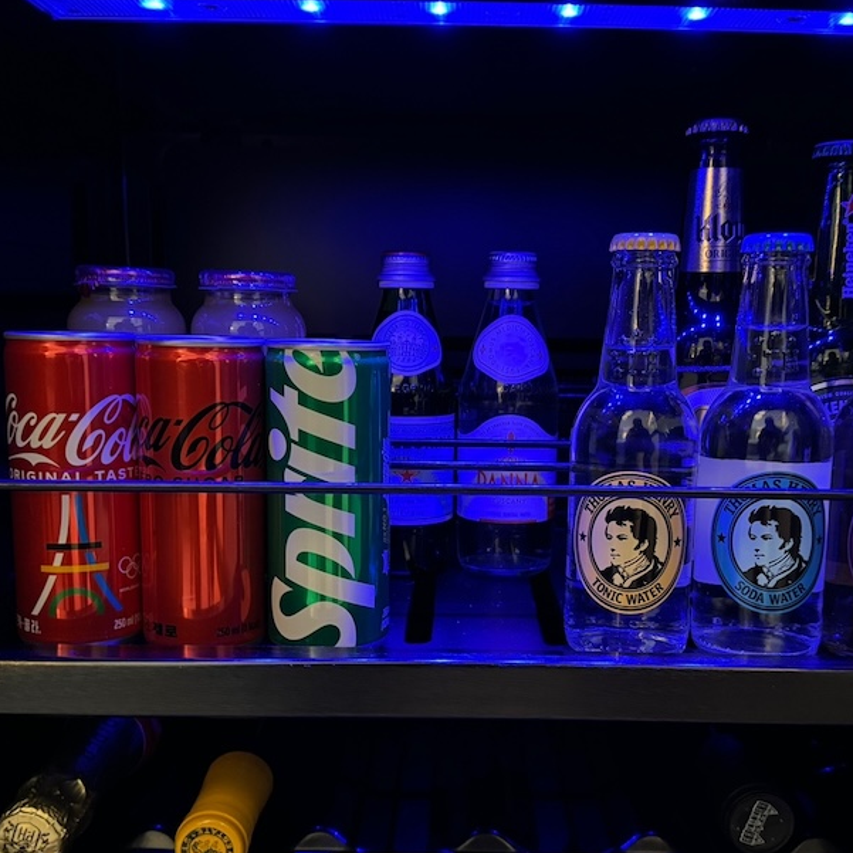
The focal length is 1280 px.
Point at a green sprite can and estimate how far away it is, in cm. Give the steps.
Location: (329, 525)
Edges: (327, 339), (329, 645)
Size in the image = √((329 − 327)² + (645 − 339)²) = 306 px
Actual size ≈ 12.8 cm
Depth = focal length × actual size / size in the image = 1280 × 12.8 / 306 = 53.5 cm
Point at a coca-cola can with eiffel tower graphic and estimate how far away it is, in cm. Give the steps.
Location: (75, 447)
Edges: (67, 332), (83, 643)
Size in the image = √((83 − 67)² + (643 − 332)²) = 311 px
Actual size ≈ 13.1 cm
Depth = focal length × actual size / size in the image = 1280 × 13.1 / 311 = 53.9 cm
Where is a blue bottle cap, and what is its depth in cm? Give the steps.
Location: (247, 281)
Edges: (200, 278), (294, 284)
Size in the image = √((294 − 200)² + (284 − 278)²) = 94 px
Actual size ≈ 4.5 cm
Depth = focal length × actual size / size in the image = 1280 × 4.5 / 94 = 61.3 cm
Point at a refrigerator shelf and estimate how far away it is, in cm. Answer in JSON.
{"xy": [504, 689], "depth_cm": 51.6}
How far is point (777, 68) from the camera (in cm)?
71.0
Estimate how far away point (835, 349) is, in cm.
69.7
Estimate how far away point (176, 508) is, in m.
0.532
